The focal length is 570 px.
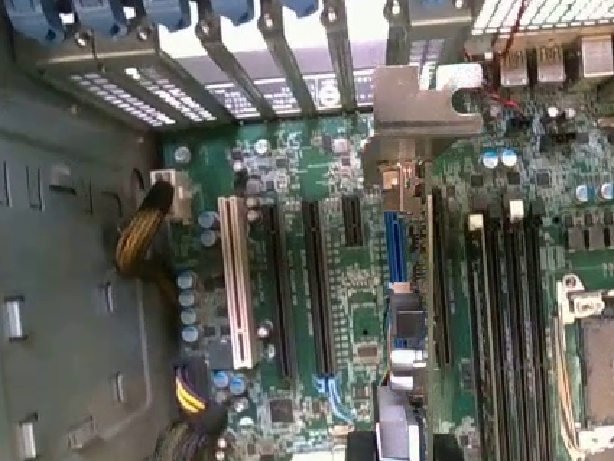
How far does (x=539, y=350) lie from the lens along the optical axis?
0.899 feet

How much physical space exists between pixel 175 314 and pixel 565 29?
23.5 cm

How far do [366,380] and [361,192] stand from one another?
3.82 inches

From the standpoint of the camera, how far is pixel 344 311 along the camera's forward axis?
0.291 metres

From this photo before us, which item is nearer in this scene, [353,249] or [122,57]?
[122,57]

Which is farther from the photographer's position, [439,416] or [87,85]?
[439,416]

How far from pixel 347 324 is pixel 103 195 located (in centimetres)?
13.0

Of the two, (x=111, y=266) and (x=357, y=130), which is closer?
(x=111, y=266)

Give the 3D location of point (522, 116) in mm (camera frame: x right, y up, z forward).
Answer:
(103, 55, 269)

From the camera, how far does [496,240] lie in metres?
0.277

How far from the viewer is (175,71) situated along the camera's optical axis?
0.711 ft

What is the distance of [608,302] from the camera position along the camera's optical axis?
10.80 inches

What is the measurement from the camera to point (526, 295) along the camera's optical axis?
0.916 ft

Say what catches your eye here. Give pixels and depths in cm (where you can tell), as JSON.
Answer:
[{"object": "gpu", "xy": [402, 373]}, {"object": "motherboard", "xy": [591, 184], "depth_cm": 27.9}]

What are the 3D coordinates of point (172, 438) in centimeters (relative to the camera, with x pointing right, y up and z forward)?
(-5.3, -8.2, 22.3)

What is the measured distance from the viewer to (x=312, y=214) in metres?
0.287

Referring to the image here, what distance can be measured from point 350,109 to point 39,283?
163 millimetres

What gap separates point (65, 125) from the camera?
0.747 feet
